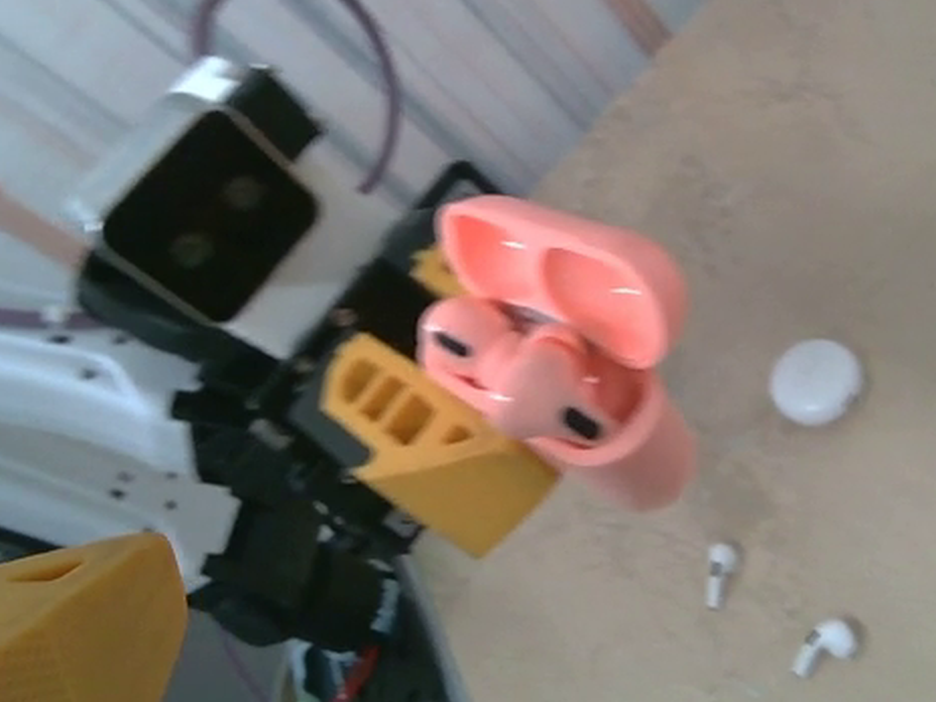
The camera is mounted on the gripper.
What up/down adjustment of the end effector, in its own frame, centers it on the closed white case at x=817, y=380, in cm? For the arm to point straight at the closed white case at x=817, y=380, its up/down shift in gripper coordinates is 16 cm down.
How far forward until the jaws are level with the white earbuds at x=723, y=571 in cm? Looks like 23 cm.
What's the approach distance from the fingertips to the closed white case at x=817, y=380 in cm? About 29 cm along the axis.
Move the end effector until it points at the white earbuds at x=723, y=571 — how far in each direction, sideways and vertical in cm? The move is 8 cm to the right and 25 cm down.
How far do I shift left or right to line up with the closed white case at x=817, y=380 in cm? I'd say 13 cm to the right.
